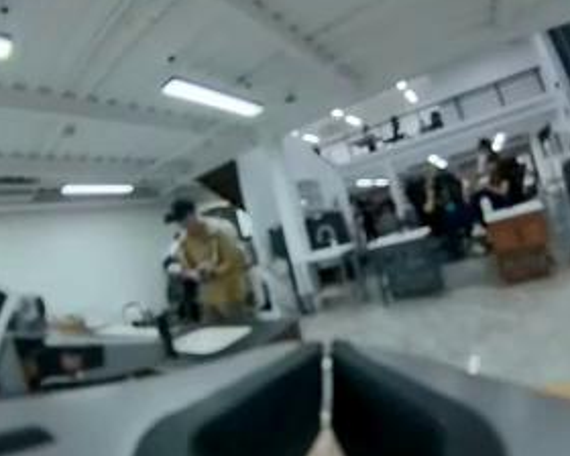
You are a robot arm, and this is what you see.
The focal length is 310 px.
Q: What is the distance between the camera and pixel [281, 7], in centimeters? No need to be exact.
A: Roughly 209 cm
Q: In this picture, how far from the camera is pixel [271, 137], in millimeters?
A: Roughly 4452 mm
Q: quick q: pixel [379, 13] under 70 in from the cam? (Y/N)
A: N
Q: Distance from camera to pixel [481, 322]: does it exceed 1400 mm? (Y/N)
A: Y
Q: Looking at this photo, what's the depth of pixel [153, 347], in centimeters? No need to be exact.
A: Roughly 25 cm
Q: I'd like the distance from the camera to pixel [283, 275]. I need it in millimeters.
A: Roughly 4461 mm
